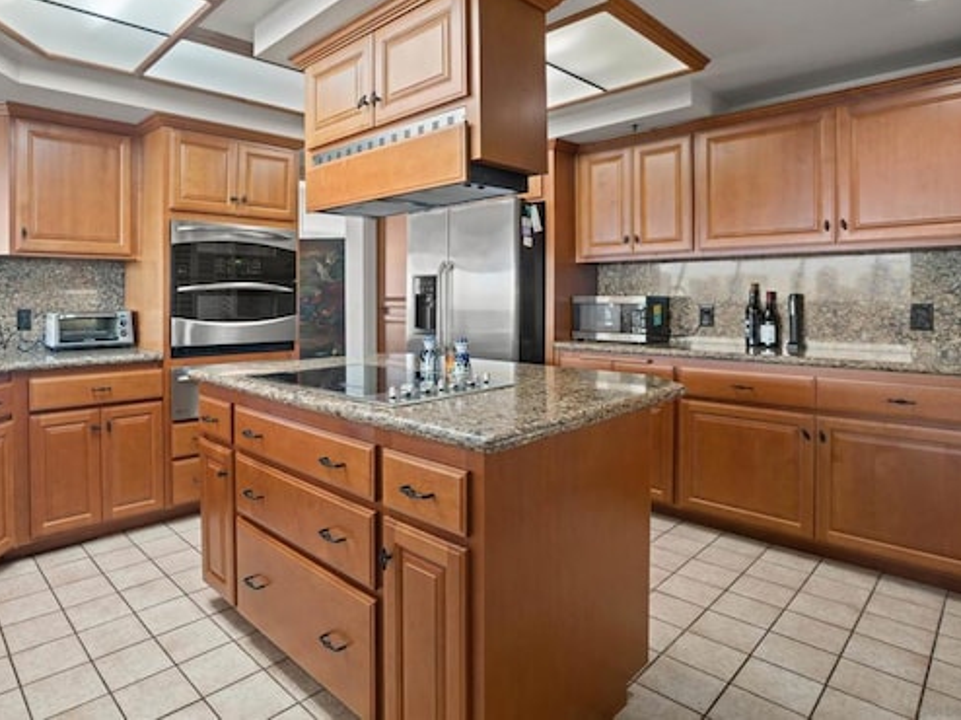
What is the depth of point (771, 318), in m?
3.340
